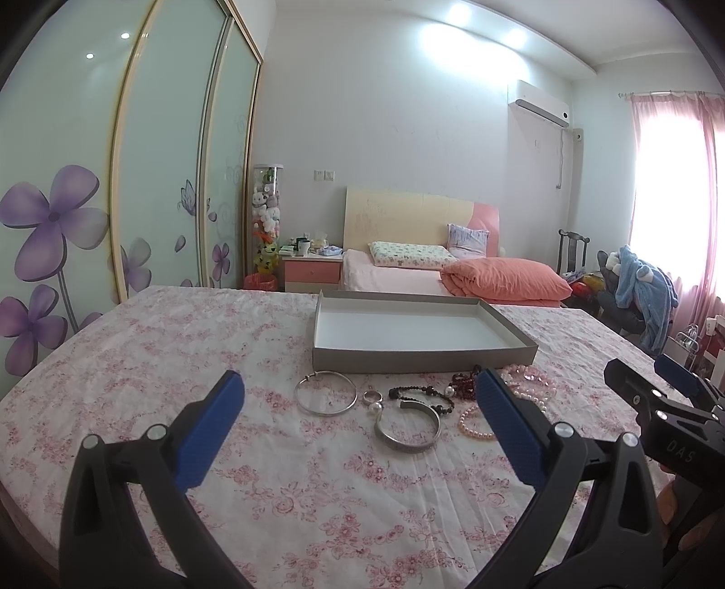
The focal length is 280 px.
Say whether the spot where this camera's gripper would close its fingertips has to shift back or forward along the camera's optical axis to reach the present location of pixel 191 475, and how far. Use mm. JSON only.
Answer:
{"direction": "back", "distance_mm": 73}

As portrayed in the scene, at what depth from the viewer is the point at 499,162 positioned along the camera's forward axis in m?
2.302

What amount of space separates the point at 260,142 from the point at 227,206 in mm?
731

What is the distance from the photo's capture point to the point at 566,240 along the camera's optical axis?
88.63 inches

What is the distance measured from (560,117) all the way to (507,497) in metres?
3.487

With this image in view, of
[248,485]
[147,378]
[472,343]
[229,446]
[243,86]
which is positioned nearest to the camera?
[248,485]

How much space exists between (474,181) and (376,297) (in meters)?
2.381

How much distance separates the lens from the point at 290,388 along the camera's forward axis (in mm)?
292

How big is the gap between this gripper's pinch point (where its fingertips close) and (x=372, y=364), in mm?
202

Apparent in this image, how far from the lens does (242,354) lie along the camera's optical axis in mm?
342

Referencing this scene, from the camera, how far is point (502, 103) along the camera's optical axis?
207.6 cm

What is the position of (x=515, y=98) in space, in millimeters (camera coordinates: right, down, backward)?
(1561, -1999, -1956)

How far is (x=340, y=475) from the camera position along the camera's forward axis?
0.192 meters

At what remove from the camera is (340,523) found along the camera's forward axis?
5.84 inches

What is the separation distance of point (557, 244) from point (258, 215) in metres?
3.200

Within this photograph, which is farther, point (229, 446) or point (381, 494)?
point (229, 446)

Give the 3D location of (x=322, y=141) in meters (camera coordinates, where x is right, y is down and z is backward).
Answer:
(-0.331, -1.324, -2.117)

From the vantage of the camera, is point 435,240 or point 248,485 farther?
point 435,240

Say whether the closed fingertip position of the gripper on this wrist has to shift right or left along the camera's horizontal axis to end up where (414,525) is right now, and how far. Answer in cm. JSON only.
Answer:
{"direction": "right", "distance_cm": 3.9}

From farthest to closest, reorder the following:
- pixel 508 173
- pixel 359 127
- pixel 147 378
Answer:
pixel 508 173, pixel 359 127, pixel 147 378

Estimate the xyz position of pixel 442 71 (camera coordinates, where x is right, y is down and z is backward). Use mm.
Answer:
(782, -2149, -1943)

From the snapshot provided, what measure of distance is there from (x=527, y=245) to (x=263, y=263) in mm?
2682

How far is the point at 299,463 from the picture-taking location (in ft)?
0.649

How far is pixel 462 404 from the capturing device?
28.4cm

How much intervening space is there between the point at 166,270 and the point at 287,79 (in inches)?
77.63

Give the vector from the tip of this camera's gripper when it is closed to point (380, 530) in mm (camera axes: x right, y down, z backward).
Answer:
(14, 131, -14)

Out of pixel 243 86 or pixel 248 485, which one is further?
pixel 243 86
